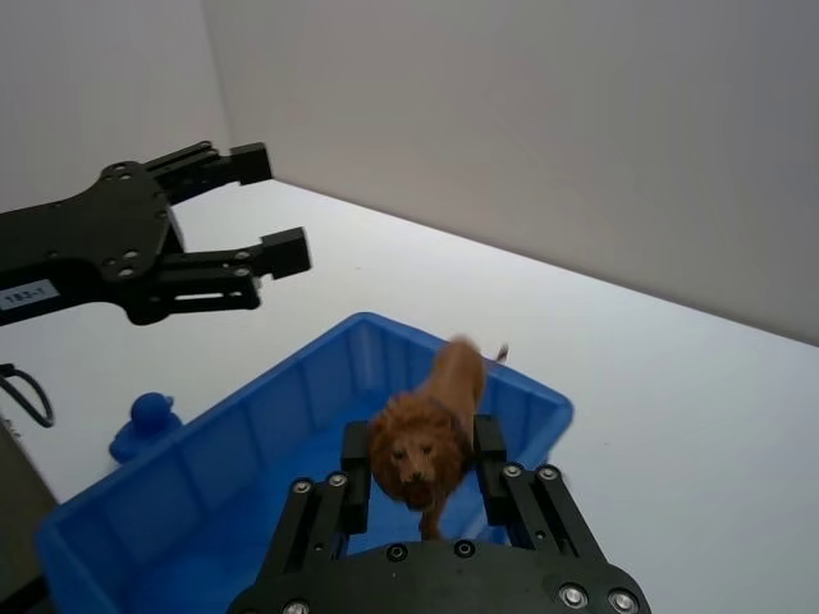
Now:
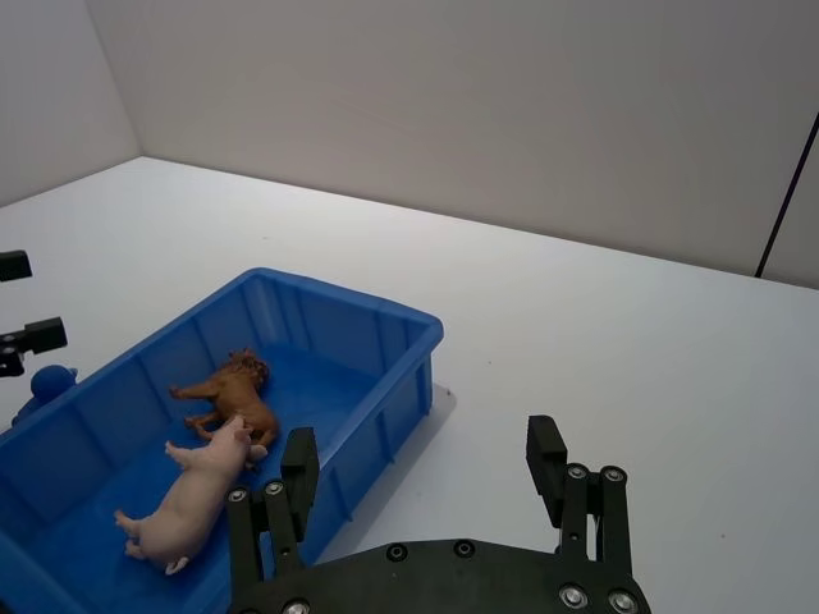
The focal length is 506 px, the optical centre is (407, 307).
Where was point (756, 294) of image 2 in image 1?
out of view
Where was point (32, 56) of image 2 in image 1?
[150, 69]
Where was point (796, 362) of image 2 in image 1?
out of view
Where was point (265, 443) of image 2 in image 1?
hidden
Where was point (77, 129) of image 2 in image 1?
[179, 139]
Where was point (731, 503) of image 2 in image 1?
out of view
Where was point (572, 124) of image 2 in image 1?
[708, 186]
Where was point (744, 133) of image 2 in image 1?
out of view
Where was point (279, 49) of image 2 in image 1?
[391, 78]
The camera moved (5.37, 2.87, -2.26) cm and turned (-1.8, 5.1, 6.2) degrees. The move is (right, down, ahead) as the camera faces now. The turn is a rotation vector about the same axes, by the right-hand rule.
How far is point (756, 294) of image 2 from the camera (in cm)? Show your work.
Match in image 1: out of view, so can't triangulate
Depth by eye ≈ 43.8 cm
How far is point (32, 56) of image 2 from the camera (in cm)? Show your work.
Match in image 1: (150, 69)
Lens distortion: small
With the camera's turn undone = (150, 69) rotated by (1.8, -5.1, -6.2) degrees = (59, 70)
Parallax in x = 59 - 32 = 27 px
Pixels from centre = 59 - 407 = -348 px
Depth = (focal length · move right - pixels from centre · move ahead) / parallax = (506 · 5.37 - (-348) · (-2.26)) / 27 = (2717.22 - 786.48) / 27 = 1930.74 / 27 = 71.5 cm
